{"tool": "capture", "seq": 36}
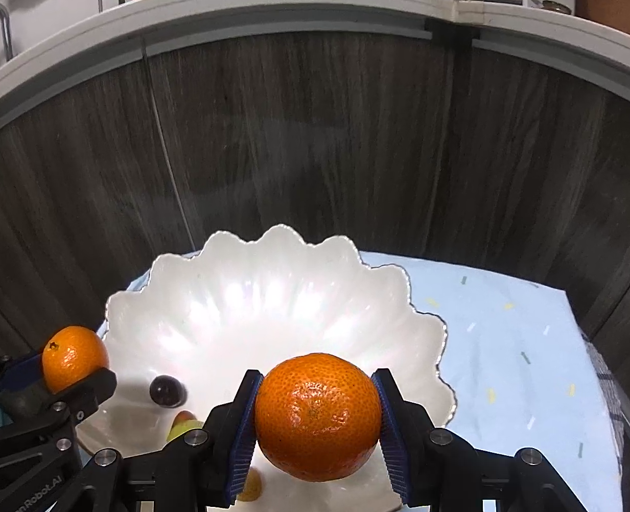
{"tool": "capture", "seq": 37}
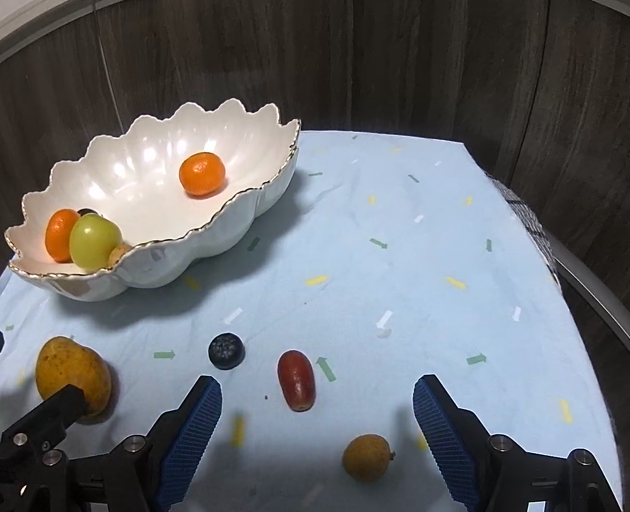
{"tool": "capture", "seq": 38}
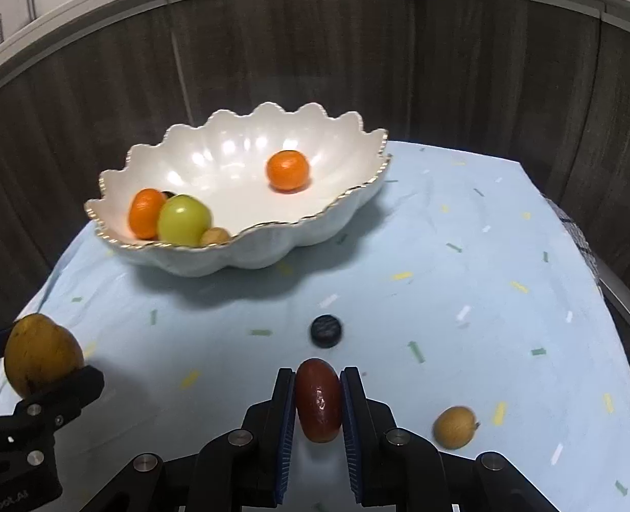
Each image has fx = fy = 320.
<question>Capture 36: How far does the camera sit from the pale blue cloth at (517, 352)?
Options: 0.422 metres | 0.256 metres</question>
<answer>0.256 metres</answer>
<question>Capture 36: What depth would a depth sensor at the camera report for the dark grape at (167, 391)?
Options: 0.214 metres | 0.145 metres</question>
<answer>0.214 metres</answer>
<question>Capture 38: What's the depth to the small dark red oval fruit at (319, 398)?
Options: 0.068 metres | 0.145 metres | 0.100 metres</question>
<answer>0.100 metres</answer>
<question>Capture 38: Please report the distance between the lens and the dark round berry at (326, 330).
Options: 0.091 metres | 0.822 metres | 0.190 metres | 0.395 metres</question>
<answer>0.190 metres</answer>
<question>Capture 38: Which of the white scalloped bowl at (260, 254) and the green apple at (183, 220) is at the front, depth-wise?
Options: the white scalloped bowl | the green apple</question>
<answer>the white scalloped bowl</answer>
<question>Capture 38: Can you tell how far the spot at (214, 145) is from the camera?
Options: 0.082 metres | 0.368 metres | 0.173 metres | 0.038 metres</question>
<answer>0.368 metres</answer>
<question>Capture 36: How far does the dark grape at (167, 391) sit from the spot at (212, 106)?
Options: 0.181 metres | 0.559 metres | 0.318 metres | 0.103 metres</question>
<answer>0.318 metres</answer>
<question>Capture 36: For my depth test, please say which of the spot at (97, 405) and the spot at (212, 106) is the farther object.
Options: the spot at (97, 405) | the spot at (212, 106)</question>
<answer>the spot at (212, 106)</answer>
